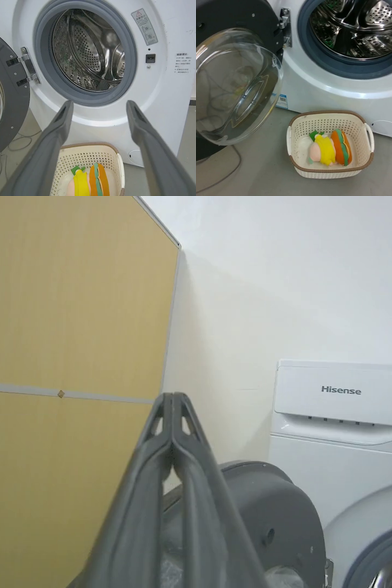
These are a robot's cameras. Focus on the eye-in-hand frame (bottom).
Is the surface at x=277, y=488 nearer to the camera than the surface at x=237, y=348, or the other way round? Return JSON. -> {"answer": "surface at x=277, y=488"}
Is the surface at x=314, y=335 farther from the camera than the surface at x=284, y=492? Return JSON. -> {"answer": true}
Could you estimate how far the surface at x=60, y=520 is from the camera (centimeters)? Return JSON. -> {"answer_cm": 71.9}
